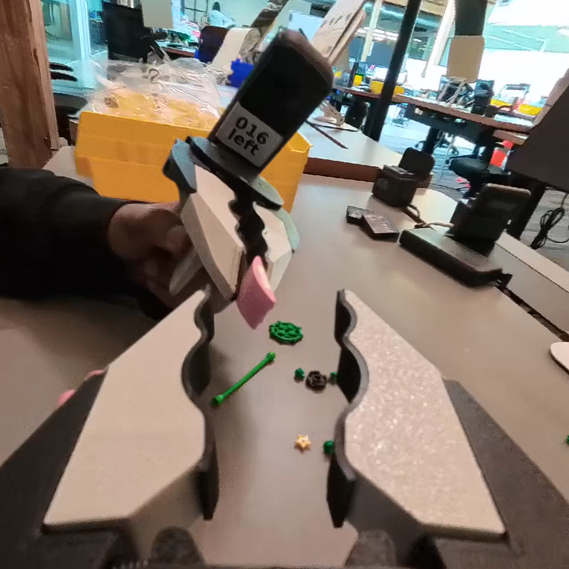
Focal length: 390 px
is the green stick at (244,378) more distant from the lens than the yellow bin at (132,157)
1: No
2: Yes
1

Please verify whether the lens is less than 5 in from the point at (544,520).
1: No
2: Yes
2

Looking at this photo, what's the depth of the point at (526,515)?
1: 2.4 in
2: 1.2 in
1

What's the distance to the point at (299,210) from the camera position?
1: 15.0 in
2: 24.8 in
3: 40.7 in
4: 9.1 in
2

What distance separates the point at (214,48) from the camera?
1: 193.8 in
2: 26.9 in
3: 51.9 in
4: 100.3 in
4

How far is the yellow bin at (132,157) located from the point at (1,503)?
1: 5.7 in
2: 3.1 in
3: 19.8 in
4: 10.6 in
3

What's the camera's distance to the point at (1,503)?
1: 2.4 in
2: 1.2 in
3: 0.6 in
1

